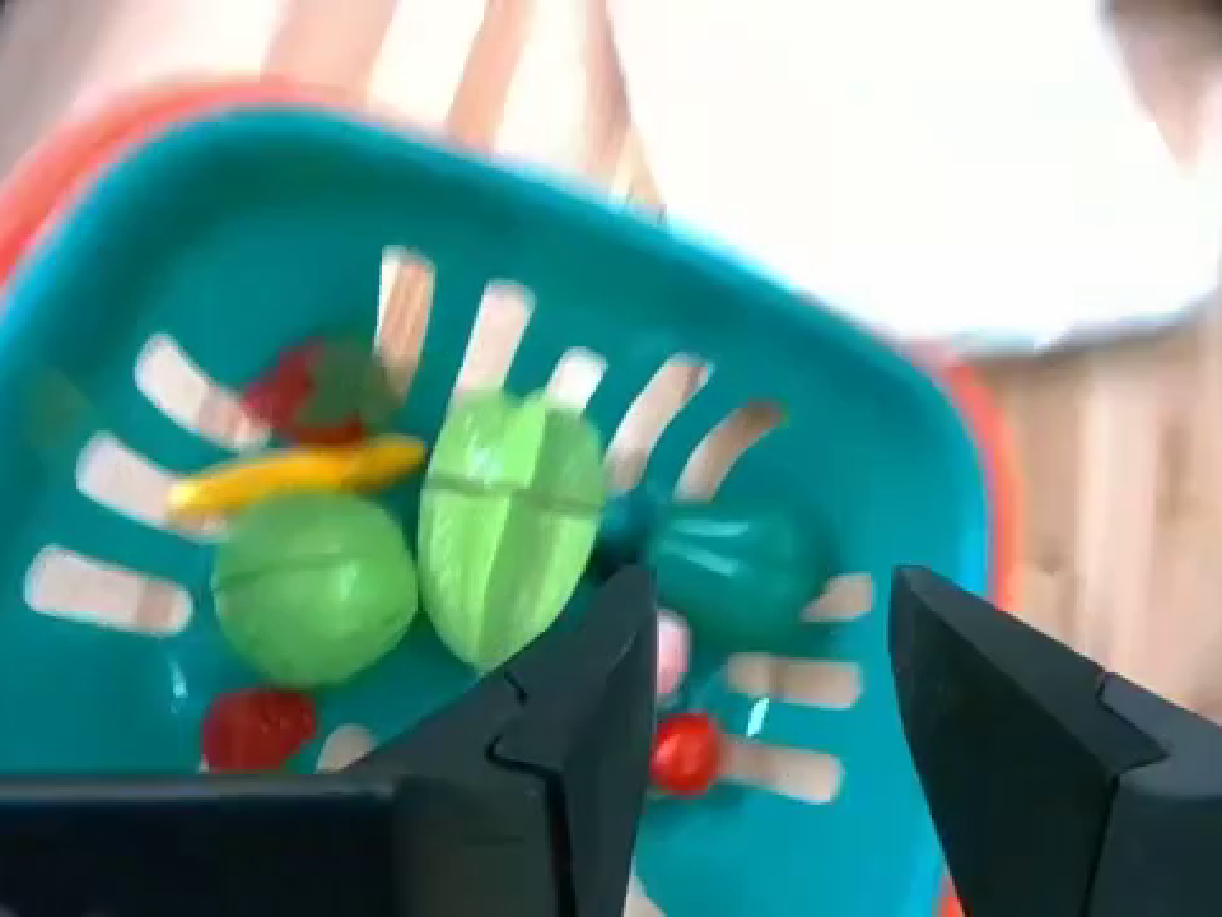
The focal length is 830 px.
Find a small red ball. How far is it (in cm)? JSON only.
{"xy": [688, 750], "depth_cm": 24.5}
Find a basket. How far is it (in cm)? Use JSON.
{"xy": [253, 212], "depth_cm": 18.5}
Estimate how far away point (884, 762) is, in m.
0.22
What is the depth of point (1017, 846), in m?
0.07
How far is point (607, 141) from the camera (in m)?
0.31
